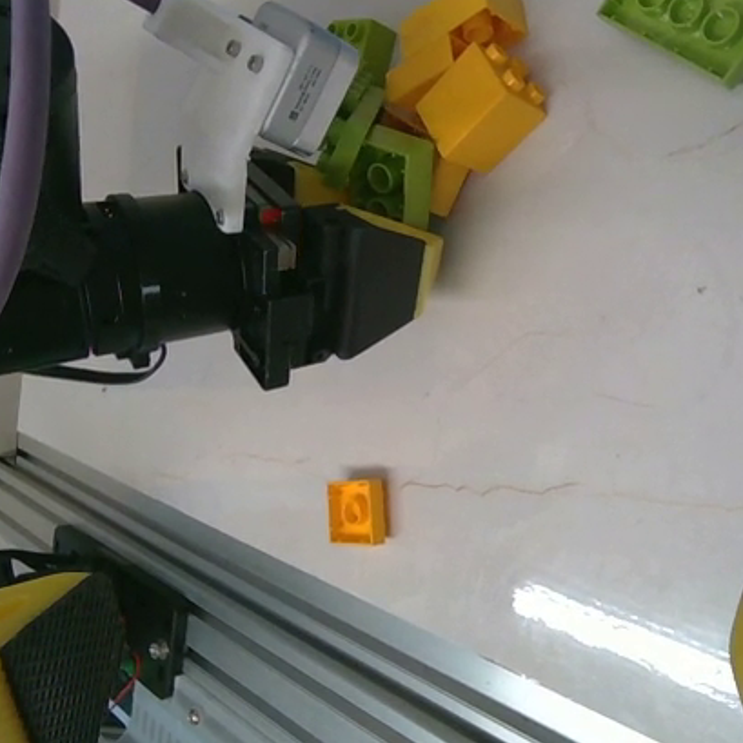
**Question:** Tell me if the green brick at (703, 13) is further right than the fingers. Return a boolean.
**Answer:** true

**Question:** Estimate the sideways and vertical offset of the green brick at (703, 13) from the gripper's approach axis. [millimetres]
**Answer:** right by 100 millimetres, up by 67 millimetres

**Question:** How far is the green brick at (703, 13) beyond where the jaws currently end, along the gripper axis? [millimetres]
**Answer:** 212 millimetres

